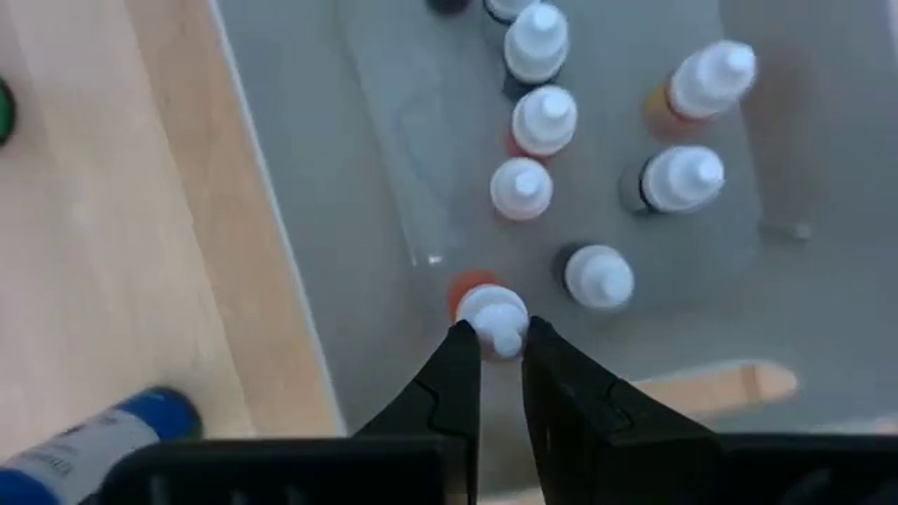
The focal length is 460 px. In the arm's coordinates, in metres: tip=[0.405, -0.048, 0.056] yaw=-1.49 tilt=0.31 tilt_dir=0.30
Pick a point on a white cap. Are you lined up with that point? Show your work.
White cap: pixel (684, 180)
Where the gripper would land: (494, 336)
Error right in the image ≈ 0.059 m
Error up in the image ≈ 0.041 m
Image right, in the arm's axes = (cos(yaw), sin(yaw)) = (cos(-1.49), sin(-1.49)) = (0.081, -0.997)
Image up, in the arm's axes = (-sin(yaw), cos(yaw)) = (0.997, 0.081)
Move = error right · image right + error up · image up = 0.059 · (0.081, -0.997) + 0.041 · (0.997, 0.081) = (0.046, -0.056) m
Goal = tip + move = (0.405, -0.048) + (0.046, -0.056) = (0.451, -0.104) m
Length of the move = √(0.046² + (-0.056)²) = 0.072 m
Lined up (within 0.02 m)? 0.072 ≥ 0.02, so no
